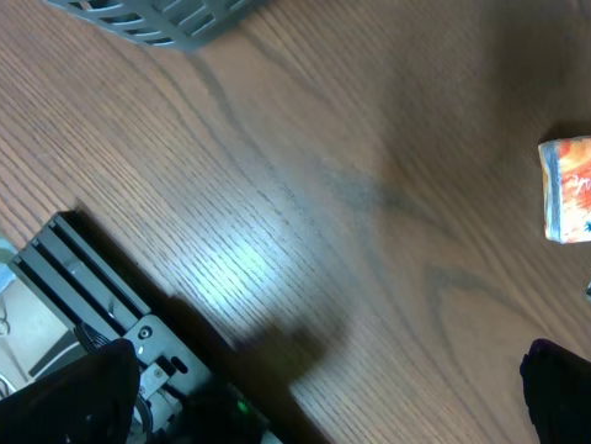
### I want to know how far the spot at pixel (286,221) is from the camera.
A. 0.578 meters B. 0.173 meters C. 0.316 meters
C. 0.316 meters

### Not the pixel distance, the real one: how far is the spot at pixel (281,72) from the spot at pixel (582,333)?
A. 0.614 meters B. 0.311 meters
B. 0.311 meters

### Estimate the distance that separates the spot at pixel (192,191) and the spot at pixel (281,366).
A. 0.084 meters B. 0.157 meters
B. 0.157 meters

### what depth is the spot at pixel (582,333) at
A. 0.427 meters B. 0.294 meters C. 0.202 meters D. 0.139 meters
B. 0.294 meters

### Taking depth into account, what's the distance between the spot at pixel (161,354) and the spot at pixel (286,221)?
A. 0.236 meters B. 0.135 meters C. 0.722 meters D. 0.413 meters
B. 0.135 meters

